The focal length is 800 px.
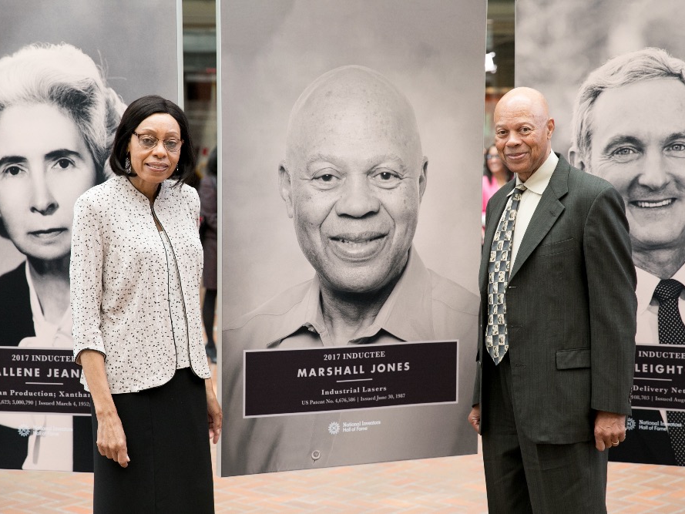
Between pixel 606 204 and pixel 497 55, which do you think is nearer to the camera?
pixel 606 204

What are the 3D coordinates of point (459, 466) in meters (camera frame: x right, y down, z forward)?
(0.75, 1.35, 5.16)

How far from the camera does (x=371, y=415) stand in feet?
12.6

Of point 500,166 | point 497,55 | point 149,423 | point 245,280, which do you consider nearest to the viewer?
point 149,423

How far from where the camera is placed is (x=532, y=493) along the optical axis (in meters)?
2.73

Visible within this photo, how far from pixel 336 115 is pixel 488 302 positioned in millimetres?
1270

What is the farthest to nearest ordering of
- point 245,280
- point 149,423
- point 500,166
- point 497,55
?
point 497,55, point 500,166, point 245,280, point 149,423

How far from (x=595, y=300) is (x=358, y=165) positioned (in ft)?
4.79

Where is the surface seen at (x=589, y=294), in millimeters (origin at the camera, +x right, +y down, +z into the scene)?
(802, 123, 2599)

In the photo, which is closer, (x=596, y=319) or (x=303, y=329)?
(x=596, y=319)

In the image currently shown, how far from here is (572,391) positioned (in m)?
2.62

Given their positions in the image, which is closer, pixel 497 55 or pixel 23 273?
pixel 23 273

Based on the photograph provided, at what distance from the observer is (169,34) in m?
3.56

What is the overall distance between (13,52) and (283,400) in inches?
77.8

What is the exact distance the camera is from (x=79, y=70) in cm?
363

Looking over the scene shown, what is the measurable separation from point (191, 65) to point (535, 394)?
11.5 metres

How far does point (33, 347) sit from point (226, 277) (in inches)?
38.3

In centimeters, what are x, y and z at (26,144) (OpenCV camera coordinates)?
(-142, -51, 365)

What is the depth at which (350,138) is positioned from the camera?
145 inches

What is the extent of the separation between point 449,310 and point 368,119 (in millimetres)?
1001

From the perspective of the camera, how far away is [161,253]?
8.20 ft

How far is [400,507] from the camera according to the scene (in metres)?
4.37

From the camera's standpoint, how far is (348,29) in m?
3.67
